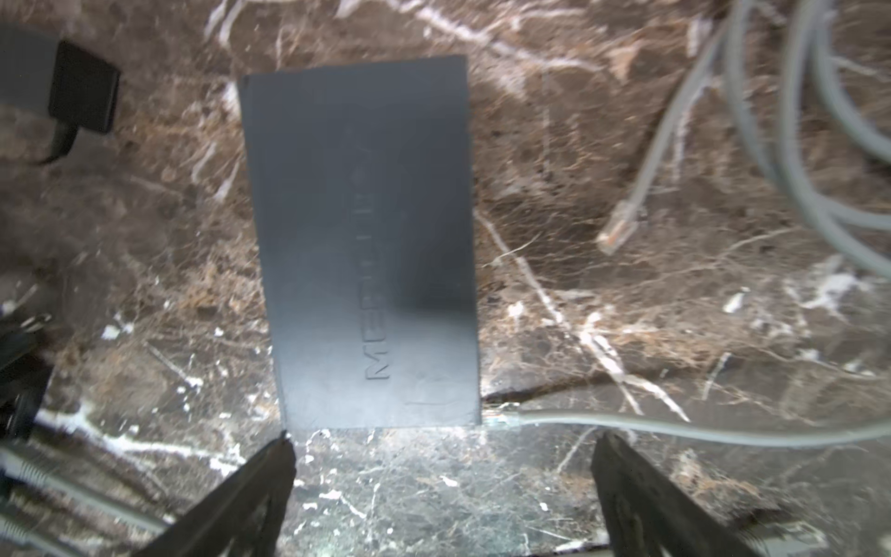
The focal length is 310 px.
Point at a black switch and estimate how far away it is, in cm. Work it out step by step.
Pixel: (361, 241)
Edges: (258, 255), (474, 240)
Size in pixels = sqrt((474 - 258)^2 + (255 - 240)^2) = 217 px
Real size ≈ 10.1 cm
Depth = focal length * real size / size in pixels = 310 * 10.1 / 217 = 14.4 cm
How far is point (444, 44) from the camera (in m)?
0.15
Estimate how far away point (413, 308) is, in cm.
14.7
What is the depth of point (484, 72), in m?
0.15
